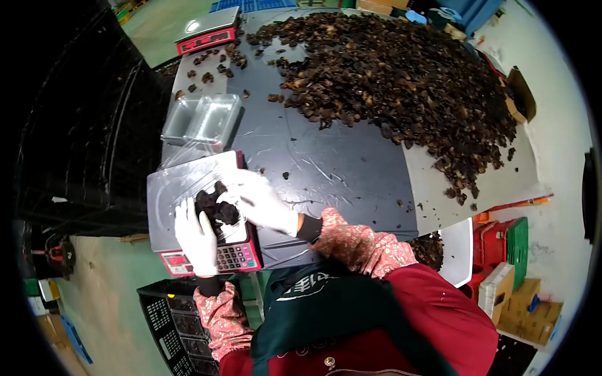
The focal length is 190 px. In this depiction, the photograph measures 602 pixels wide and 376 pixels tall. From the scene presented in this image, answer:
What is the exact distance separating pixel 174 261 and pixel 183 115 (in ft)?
1.508

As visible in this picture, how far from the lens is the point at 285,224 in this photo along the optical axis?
0.343m

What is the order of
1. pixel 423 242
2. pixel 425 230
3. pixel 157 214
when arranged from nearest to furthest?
pixel 157 214 < pixel 425 230 < pixel 423 242

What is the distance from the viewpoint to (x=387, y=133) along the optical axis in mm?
558

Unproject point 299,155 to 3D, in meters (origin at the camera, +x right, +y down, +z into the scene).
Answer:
(-0.014, -0.117, 0.547)

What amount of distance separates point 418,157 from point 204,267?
696 millimetres

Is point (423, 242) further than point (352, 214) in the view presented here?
Yes

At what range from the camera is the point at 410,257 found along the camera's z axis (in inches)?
12.08

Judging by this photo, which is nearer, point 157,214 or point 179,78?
point 157,214

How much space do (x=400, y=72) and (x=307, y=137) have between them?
16.37 inches

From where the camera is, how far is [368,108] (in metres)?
0.547

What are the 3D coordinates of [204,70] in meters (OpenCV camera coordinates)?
(-0.398, -0.503, 0.569)

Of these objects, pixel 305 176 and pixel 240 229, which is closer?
pixel 240 229

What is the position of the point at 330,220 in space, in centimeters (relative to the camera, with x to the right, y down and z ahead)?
(4.8, 4.3, 34.1)

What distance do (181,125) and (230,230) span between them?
15.69 inches

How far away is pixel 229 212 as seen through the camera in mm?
361

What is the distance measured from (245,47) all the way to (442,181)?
0.955 m

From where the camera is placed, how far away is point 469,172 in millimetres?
555

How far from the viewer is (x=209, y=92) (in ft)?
1.834

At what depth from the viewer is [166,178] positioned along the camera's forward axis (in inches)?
16.36

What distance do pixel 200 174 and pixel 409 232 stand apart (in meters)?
0.616

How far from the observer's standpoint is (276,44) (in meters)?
0.608

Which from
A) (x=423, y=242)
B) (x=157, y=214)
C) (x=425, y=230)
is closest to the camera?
(x=157, y=214)
